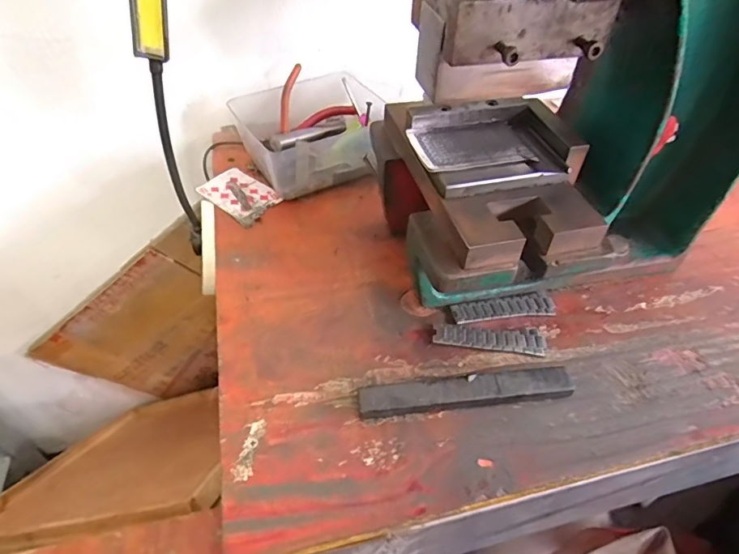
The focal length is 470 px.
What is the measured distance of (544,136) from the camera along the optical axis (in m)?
0.37

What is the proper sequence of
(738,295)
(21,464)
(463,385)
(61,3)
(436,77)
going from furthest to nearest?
(21,464) > (61,3) > (738,295) > (463,385) > (436,77)

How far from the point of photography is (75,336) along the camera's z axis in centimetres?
78.6

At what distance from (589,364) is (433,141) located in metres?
0.21

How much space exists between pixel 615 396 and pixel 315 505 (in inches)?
8.82

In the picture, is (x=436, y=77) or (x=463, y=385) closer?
(x=436, y=77)

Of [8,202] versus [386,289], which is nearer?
[386,289]

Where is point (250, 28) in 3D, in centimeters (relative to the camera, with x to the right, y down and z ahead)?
(-13.7, -28.6, 54.1)

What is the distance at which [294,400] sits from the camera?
0.34m

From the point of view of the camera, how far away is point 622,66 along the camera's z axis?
34.3cm

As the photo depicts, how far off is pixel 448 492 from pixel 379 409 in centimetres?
6.6

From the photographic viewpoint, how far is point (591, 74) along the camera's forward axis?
14.55 inches

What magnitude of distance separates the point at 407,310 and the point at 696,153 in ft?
1.18

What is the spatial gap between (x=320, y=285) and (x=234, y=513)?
19.4 cm

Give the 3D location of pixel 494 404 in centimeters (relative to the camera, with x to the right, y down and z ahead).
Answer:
(8.8, 9.0, 33.0)

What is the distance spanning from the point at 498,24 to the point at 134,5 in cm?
24.1

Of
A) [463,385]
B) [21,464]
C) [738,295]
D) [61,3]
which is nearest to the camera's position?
[463,385]

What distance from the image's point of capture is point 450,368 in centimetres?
35.5

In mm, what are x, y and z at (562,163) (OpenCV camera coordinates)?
(143, -84, 347)

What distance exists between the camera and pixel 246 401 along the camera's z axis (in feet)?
1.10

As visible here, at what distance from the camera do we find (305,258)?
0.44m

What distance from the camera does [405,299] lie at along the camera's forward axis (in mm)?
405

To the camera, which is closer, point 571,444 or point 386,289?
point 571,444
